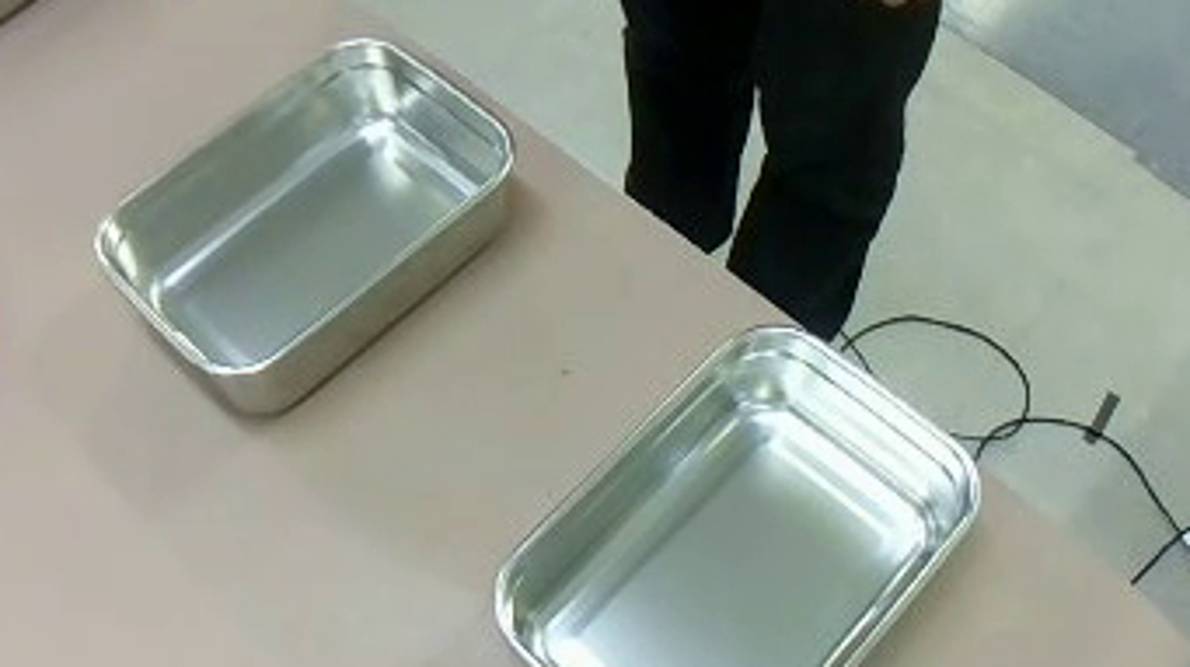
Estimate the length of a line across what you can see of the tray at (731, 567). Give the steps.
Real size ≈ 13.0 cm
Edges: (631, 441), (856, 666)
Size in pixels = √((856 - 631)² + (666 - 441)²) = 318 px
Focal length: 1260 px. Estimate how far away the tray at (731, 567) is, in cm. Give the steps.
Distance from the camera = focal length · real size / size in pixels = 1260 · 13.0 / 318 = 51.5 cm
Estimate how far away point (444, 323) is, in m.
0.600
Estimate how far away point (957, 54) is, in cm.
192.6
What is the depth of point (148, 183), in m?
0.583
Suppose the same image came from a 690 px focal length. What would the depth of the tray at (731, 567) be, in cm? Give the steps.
Distance from the camera = focal length · real size / size in pixels = 690 · 13.0 / 318 = 28.2 cm
